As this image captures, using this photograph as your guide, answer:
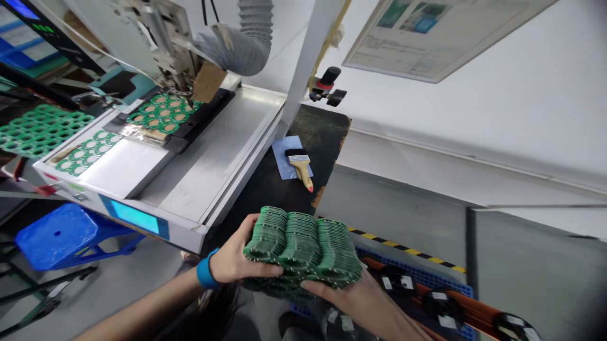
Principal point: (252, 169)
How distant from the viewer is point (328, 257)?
15.9 centimetres

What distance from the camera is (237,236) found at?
0.725 ft

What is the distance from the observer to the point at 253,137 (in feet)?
1.252

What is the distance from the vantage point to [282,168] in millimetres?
490

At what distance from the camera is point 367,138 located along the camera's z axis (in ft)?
2.671

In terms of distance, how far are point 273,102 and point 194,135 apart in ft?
0.886

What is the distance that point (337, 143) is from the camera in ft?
1.755

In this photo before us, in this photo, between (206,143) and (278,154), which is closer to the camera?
(206,143)

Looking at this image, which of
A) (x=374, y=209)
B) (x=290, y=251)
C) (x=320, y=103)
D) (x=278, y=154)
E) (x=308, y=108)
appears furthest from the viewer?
(x=374, y=209)

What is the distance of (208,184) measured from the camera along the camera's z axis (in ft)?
1.083

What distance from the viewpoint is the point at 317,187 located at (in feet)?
1.537

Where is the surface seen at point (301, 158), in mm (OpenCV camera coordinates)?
(162, -51, 496)

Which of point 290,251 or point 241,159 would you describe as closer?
point 290,251

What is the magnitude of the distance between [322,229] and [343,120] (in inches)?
22.89

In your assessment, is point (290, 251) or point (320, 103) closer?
point (290, 251)

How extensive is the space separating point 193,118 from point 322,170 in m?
0.421

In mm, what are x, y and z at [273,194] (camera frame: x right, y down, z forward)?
(62, 100, 456)

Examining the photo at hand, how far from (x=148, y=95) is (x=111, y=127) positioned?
0.134 m

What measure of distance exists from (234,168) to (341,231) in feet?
0.808

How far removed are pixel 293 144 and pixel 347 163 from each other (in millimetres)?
700

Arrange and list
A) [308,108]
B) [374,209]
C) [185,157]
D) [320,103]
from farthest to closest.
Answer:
[374,209] > [320,103] > [308,108] > [185,157]

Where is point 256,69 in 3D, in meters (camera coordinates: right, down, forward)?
(0.007, -0.284, 0.316)

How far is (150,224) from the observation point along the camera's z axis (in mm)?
332
